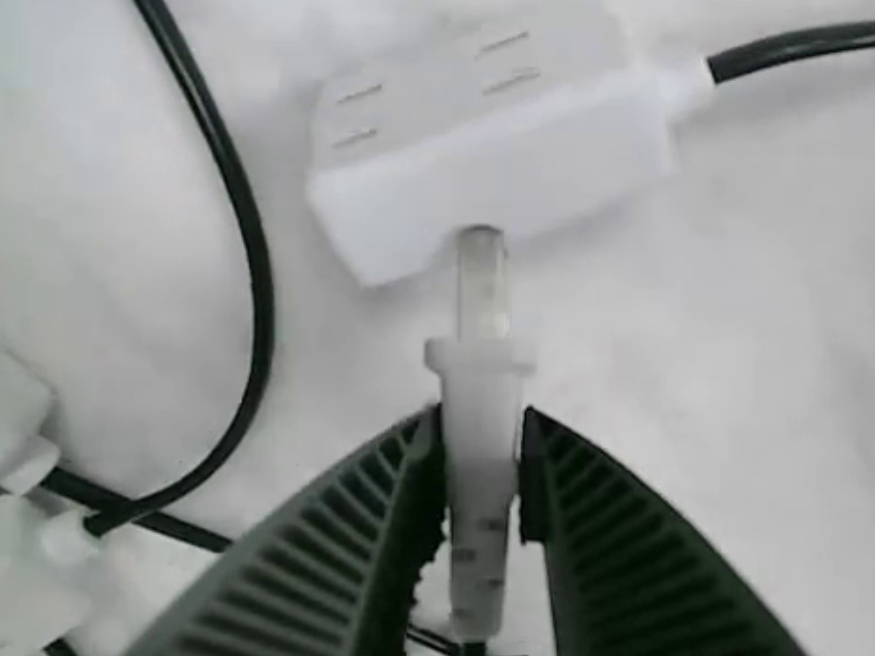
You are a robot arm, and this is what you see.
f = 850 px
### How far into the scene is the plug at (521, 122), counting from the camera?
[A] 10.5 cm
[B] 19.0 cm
A

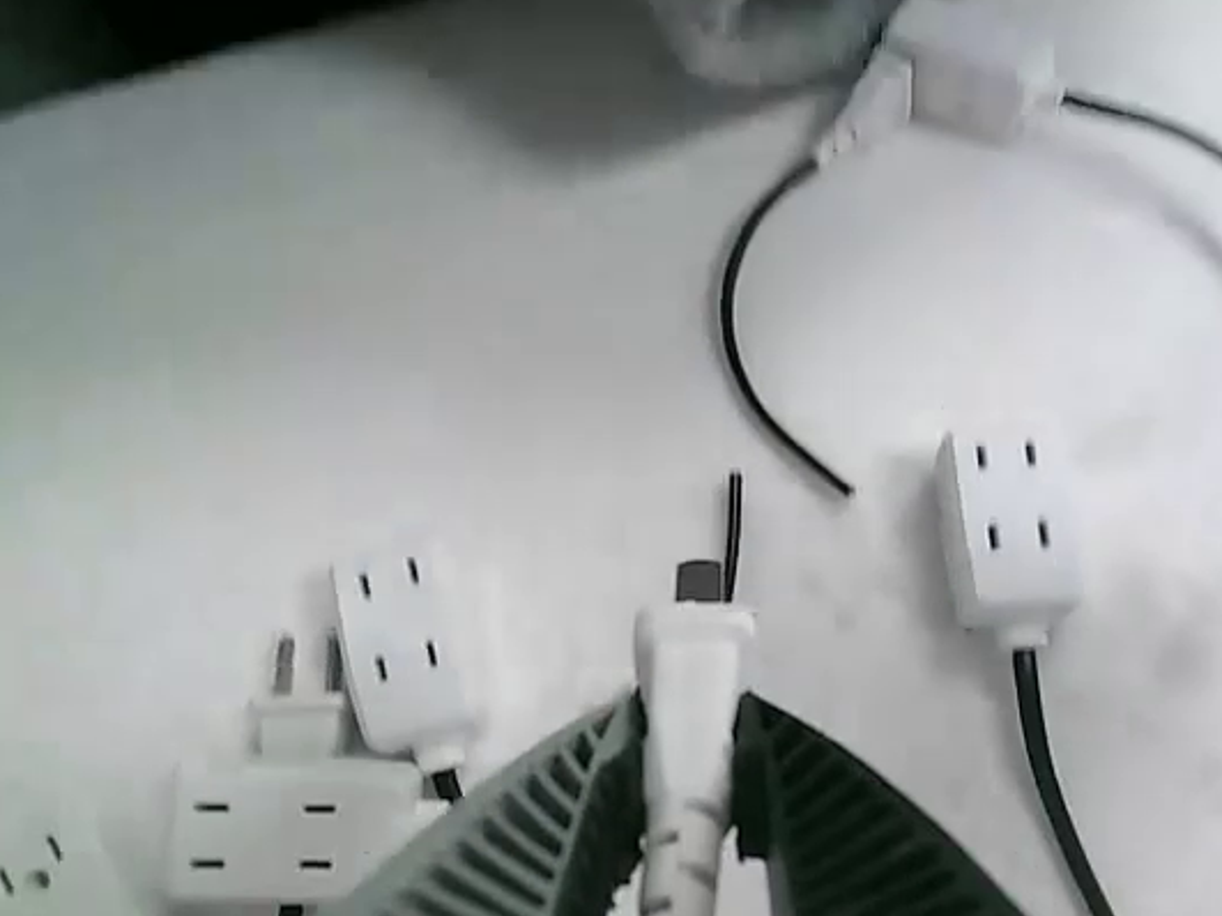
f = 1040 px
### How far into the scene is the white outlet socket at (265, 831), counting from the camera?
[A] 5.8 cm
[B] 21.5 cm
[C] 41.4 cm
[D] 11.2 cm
B

